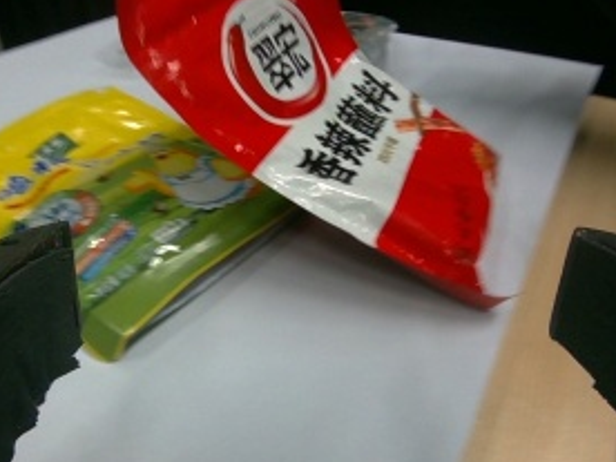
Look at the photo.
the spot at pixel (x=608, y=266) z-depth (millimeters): 80
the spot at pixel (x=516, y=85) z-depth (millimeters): 418
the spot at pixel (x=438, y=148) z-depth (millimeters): 256
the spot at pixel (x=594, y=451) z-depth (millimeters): 188
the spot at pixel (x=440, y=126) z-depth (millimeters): 268
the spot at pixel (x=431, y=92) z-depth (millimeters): 400
